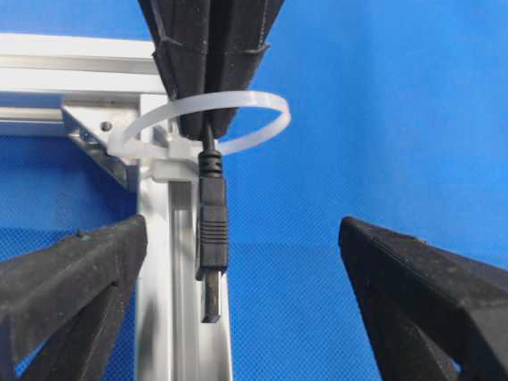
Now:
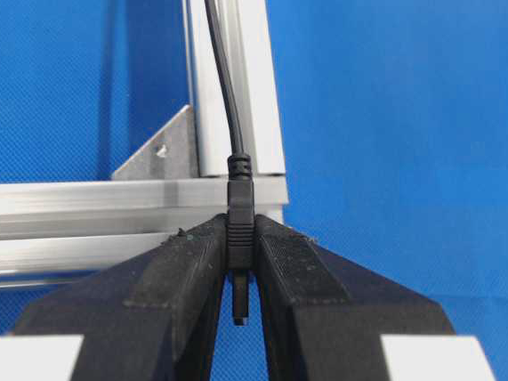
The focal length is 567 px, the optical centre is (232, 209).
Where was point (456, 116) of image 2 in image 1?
out of view
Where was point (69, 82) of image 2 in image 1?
out of view
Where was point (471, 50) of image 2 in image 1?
out of view
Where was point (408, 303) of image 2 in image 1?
on the gripper
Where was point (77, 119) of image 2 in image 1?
out of view
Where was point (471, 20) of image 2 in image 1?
out of view
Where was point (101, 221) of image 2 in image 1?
out of view
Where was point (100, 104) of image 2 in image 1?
out of view
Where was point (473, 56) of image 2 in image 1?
out of view
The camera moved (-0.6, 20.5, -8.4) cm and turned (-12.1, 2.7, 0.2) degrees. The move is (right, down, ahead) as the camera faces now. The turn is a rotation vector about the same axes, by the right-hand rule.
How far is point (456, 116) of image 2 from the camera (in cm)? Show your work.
In image 1: out of view, so can't triangulate
Depth ~ 25.8 cm
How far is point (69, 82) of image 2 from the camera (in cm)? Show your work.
In image 1: out of view, so can't triangulate
Depth ~ 22.5 cm
